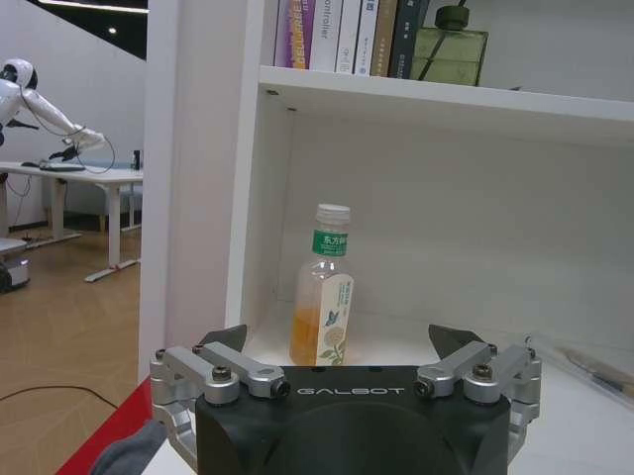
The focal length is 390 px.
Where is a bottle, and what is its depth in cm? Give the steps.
Pixel: (324, 281)
Opposite edges: (297, 282), (351, 289)
Size in the image = √((351 − 297)² + (289 − 282)²) = 54 px
Actual size ≈ 6.5 cm
Distance from the camera = focal length × actual size / size in the image = 390 × 6.5 / 54 = 46.9 cm
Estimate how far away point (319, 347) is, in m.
0.463
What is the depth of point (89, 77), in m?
4.301
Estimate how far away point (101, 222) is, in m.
4.126
